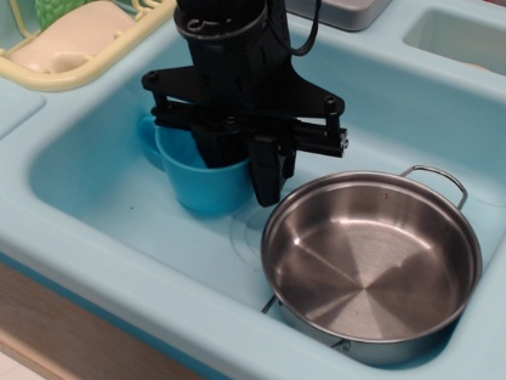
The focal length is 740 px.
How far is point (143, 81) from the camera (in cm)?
36.0
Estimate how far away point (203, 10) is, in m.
0.304
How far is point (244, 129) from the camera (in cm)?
35.6
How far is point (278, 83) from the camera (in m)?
0.346
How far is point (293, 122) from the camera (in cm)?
35.2
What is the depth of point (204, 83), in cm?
33.5
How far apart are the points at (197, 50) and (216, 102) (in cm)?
2.9
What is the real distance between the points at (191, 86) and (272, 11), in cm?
5.4
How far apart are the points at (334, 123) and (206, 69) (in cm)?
6.2
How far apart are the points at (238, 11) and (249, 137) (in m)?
0.076
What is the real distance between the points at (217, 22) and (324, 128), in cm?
7.1
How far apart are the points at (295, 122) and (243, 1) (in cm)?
7.1
